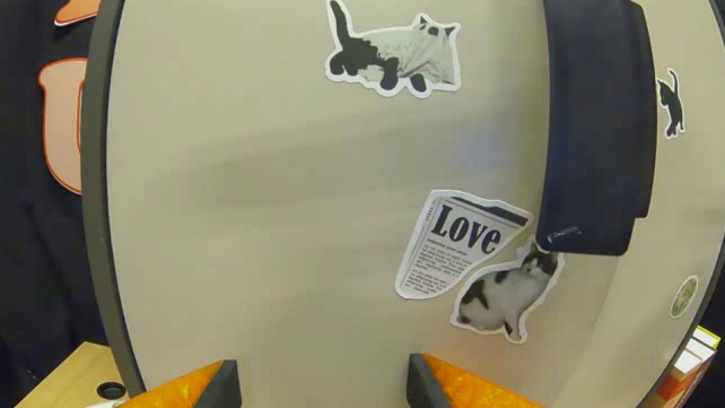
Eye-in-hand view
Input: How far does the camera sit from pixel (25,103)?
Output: roughly 491mm
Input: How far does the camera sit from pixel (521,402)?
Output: roughly 97mm
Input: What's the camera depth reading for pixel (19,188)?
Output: roughly 521mm
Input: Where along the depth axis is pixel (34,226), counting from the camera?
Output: roughly 551mm
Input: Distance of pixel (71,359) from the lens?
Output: roughly 496mm
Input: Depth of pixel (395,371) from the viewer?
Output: roughly 154mm
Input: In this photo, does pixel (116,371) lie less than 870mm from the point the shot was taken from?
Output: yes
